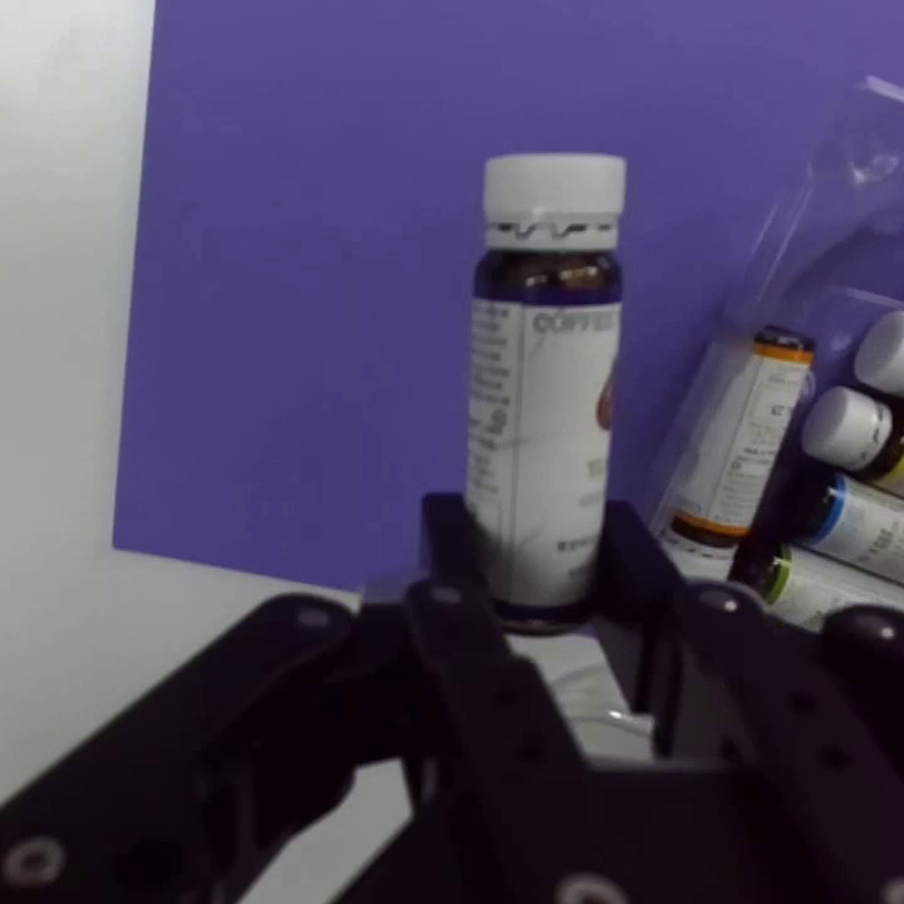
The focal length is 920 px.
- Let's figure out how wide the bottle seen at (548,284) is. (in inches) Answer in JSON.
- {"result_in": 0.9}
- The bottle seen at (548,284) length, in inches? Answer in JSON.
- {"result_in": 3.0}
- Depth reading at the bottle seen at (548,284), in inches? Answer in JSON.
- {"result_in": 5.5}
